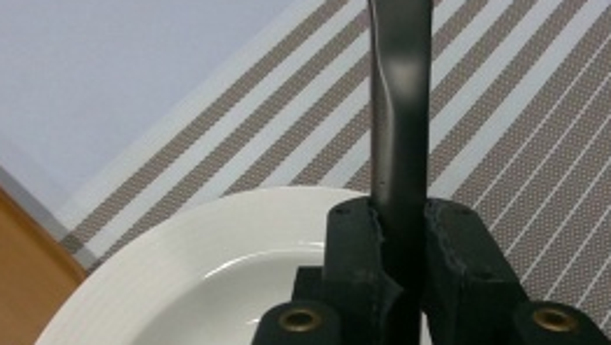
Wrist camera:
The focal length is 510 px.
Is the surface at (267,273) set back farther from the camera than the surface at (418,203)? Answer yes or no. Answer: Yes.
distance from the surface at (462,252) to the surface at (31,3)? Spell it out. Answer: Thirty-six centimetres.
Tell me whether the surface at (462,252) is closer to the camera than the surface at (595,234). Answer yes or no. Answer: Yes.
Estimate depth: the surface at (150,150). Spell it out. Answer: Twenty-eight centimetres.
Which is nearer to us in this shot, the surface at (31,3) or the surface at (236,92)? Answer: The surface at (236,92).
